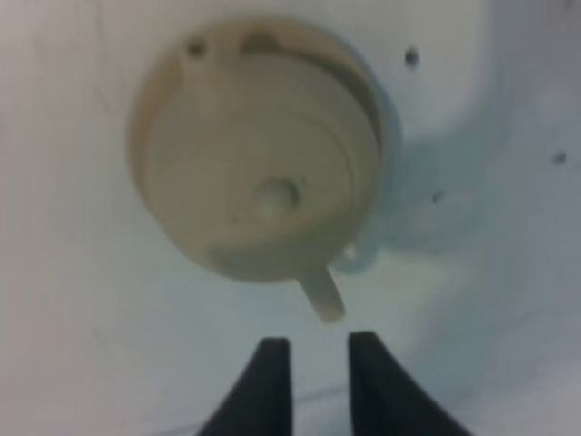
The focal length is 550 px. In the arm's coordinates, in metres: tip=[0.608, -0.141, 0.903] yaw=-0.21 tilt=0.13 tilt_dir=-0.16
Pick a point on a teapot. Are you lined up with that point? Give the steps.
Teapot: pixel (259, 173)
Spot straight below the gripper: (265, 224)
Gap right in the picture ~ -0.002 m
Gap up in the picture ~ 0.018 m
Picture right, in the arm's axes = (cos(yaw), sin(yaw)) = (cos(-0.21), sin(-0.21)) = (0.978, -0.208)
Picture up, in the arm's axes = (-sin(yaw), cos(yaw)) = (0.208, 0.978)
Move = gap right * picture right + gap up * picture up = -0.002 * (0.978, -0.208) + 0.018 * (0.208, 0.978) = (0.002, 0.018) m
Goal = tip + move = (0.608, -0.141) + (0.002, 0.018) = (0.610, -0.123) m
Distance to move = sqrt(0.002**2 + 0.018**2) = 0.018 m
Lined up (within 0.02 m)? 0.018 < 0.02, so yes
